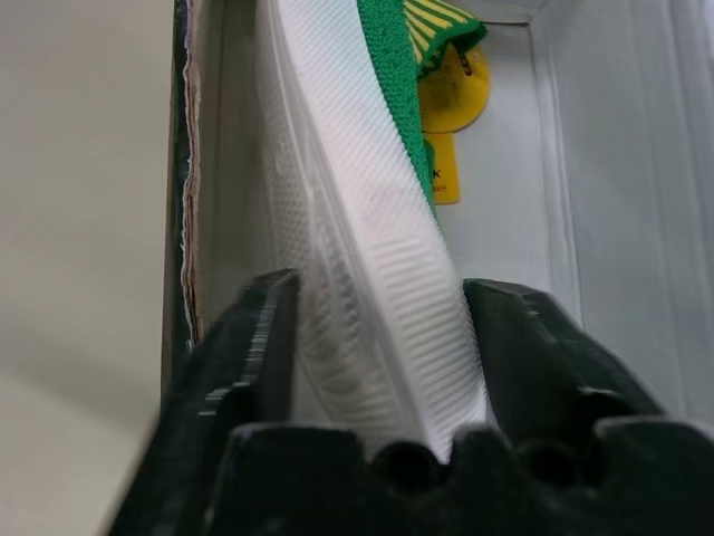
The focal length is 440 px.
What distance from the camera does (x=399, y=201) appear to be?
0.10 m

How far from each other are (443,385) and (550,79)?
14.2 centimetres

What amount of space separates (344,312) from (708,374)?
91 mm

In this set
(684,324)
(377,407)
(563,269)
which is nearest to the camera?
(377,407)

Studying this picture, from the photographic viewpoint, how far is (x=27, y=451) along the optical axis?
11.6cm

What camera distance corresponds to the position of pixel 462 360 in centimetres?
8.8

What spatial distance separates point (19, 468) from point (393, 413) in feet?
0.34

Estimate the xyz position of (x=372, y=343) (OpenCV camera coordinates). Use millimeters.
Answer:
(4, 15, 86)

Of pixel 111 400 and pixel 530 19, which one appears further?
pixel 530 19

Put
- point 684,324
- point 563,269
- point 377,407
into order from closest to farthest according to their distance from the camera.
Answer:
point 377,407 < point 684,324 < point 563,269

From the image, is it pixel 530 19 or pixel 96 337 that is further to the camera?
pixel 530 19

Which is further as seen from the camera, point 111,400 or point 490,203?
point 490,203

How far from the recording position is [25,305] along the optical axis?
0.401 feet

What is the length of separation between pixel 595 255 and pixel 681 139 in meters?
0.04

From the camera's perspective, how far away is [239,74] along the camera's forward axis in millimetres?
139

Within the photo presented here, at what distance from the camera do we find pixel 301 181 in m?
0.10

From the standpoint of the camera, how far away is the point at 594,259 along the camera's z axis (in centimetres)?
14.6

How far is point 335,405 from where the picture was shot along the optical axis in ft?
0.31

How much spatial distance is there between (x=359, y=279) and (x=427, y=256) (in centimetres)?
1.6

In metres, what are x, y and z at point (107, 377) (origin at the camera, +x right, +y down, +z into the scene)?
(-0.068, 0.031, 0.122)

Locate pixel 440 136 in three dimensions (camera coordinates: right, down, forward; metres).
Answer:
(0.032, -0.047, 0.159)

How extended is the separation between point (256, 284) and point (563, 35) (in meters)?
0.15

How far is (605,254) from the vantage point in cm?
14.1
